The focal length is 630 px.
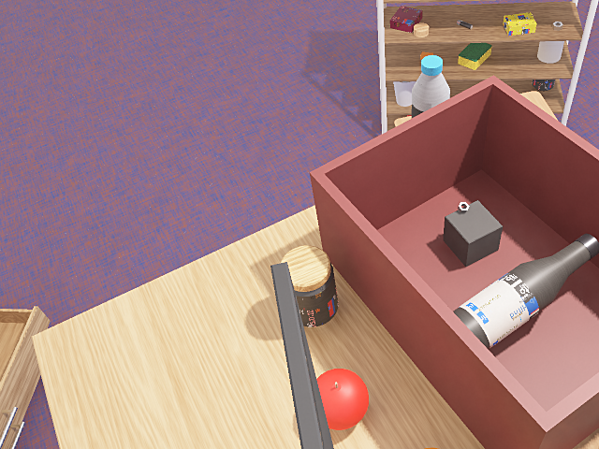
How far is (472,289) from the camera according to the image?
83.8 cm

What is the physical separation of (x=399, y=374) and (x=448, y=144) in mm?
328

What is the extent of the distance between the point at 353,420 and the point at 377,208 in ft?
1.00

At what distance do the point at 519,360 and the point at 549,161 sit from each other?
0.26 meters

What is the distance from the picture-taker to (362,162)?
803mm

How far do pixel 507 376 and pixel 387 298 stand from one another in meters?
0.20

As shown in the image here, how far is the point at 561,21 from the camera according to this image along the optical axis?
1.87m

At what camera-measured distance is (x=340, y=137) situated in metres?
2.29

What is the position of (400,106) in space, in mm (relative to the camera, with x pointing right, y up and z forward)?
(344, 405, 2142)

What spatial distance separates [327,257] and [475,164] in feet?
1.05

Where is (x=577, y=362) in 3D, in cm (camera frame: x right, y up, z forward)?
(33.9, -16.9, 75.4)

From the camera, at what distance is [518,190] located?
0.91 metres

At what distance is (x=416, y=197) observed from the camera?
925 millimetres

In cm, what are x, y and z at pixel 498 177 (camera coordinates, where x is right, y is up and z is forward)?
(30.1, 7.2, 94.1)

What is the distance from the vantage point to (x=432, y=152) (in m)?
0.87

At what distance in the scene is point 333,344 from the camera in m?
0.82

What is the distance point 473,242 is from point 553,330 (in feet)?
0.49

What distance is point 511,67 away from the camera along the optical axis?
77.99 inches
